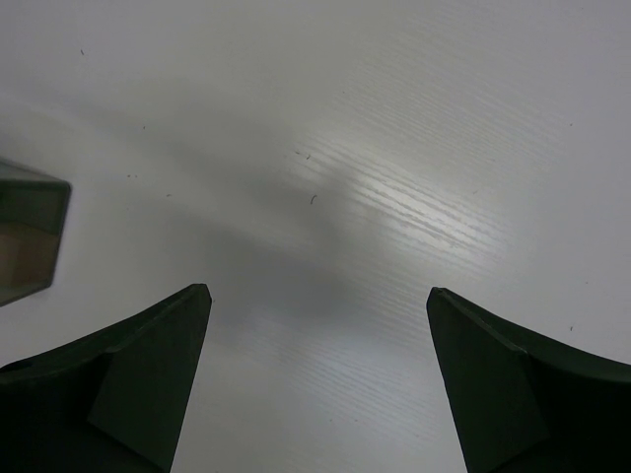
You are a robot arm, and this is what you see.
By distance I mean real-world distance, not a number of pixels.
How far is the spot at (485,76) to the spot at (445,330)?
Around 17.4 centimeters.

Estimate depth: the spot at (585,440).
Around 6.2 centimeters.

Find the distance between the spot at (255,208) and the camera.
Around 24.4 centimeters.

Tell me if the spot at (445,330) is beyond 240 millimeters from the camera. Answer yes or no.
No.

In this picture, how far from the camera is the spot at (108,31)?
Around 23.3 centimeters.

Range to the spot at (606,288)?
Around 24.5 centimeters.

